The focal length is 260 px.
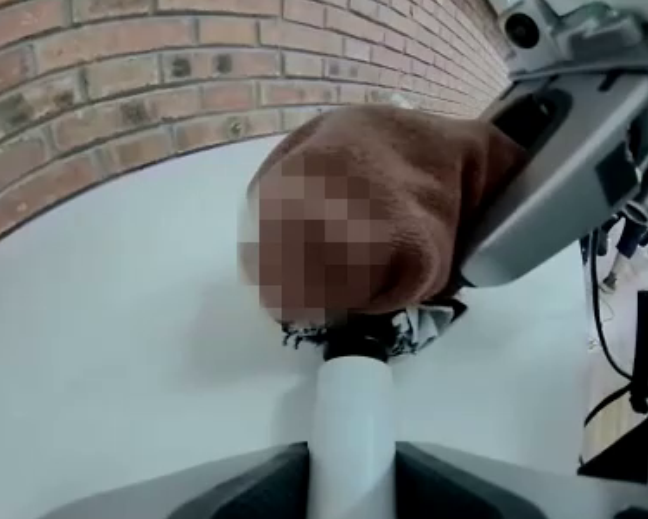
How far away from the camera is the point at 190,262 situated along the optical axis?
0.689 ft

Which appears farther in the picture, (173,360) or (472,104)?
(472,104)

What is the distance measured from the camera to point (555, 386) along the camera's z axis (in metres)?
0.122

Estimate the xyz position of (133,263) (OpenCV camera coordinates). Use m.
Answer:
(-0.166, -0.002, 0.207)

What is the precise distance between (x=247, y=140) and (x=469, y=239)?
554 millimetres

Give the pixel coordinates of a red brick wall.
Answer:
(109, 23)

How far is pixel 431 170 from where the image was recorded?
0.269 ft

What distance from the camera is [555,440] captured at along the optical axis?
3.68 inches

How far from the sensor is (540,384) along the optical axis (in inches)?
4.90

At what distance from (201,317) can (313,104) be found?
62.4 centimetres

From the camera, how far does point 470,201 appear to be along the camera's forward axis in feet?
0.278

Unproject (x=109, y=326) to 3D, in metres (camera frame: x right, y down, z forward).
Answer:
(-0.150, 0.039, 0.154)

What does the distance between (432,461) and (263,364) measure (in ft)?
0.335

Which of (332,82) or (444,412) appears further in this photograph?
(332,82)

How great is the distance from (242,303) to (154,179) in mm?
319

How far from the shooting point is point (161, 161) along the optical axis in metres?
0.429

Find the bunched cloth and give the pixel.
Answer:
(377, 205)

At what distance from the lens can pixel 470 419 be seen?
0.363 ft
